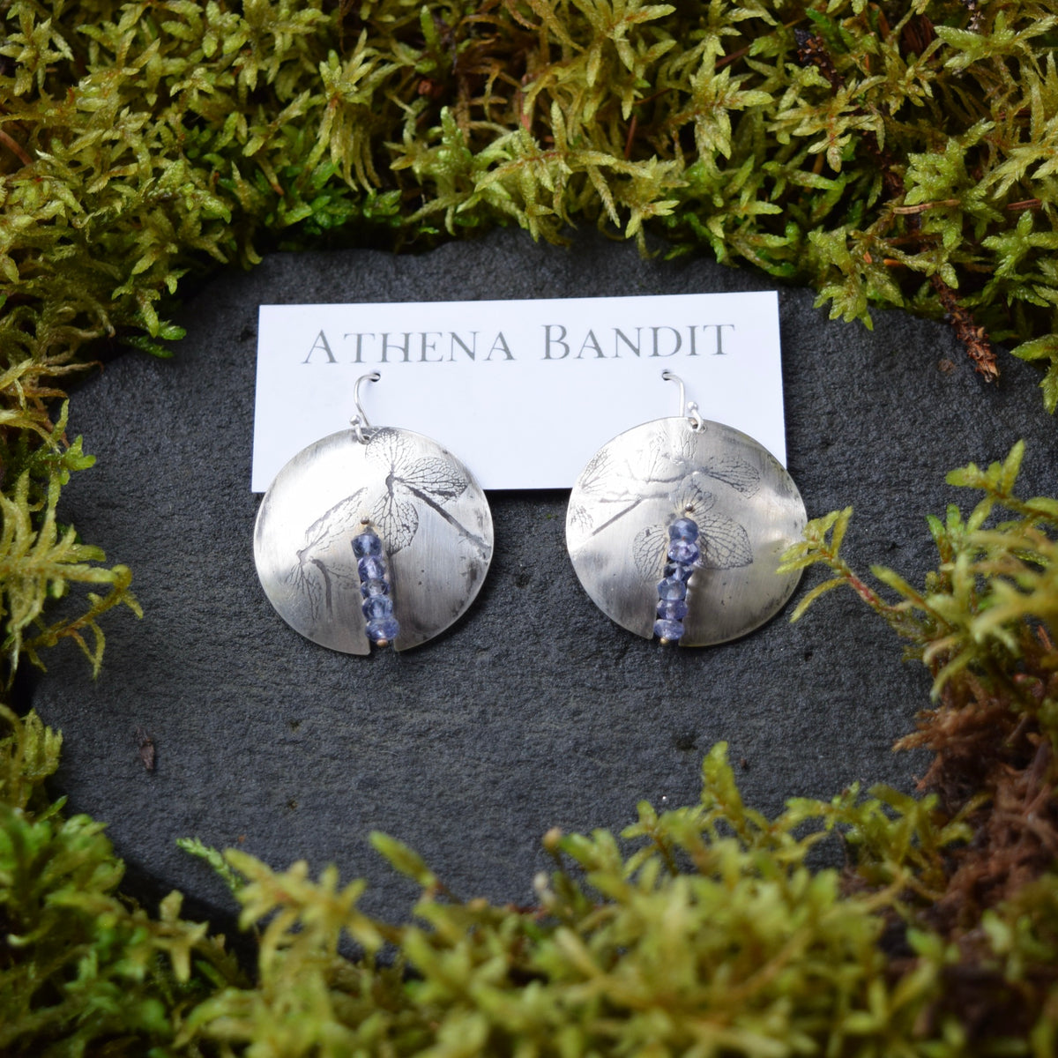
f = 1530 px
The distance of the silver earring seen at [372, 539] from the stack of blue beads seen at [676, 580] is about 4.0 cm.
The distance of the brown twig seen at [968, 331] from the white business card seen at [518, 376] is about 6.1 cm.
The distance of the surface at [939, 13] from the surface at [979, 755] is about 10.2 cm.
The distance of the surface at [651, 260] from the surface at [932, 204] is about 3.9 cm.
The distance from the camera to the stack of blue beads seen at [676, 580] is 19.9 cm.
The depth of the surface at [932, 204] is 20.5 cm.
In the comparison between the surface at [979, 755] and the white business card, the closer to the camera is the surface at [979, 755].
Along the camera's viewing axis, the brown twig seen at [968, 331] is 20.7 cm out.
